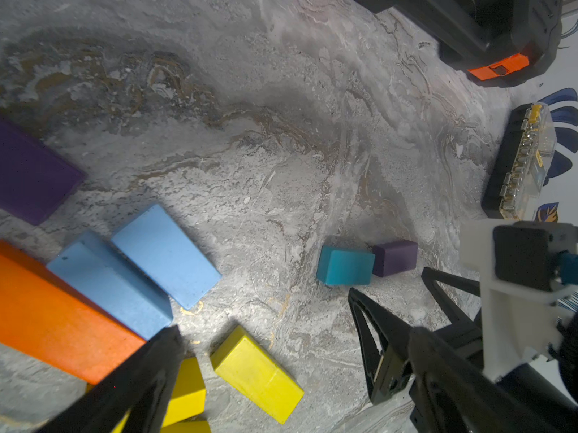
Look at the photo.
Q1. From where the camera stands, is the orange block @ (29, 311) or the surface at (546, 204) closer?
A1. orange block @ (29, 311)

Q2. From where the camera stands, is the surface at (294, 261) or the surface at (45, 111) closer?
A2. surface at (45, 111)

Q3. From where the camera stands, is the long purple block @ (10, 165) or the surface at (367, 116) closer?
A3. long purple block @ (10, 165)

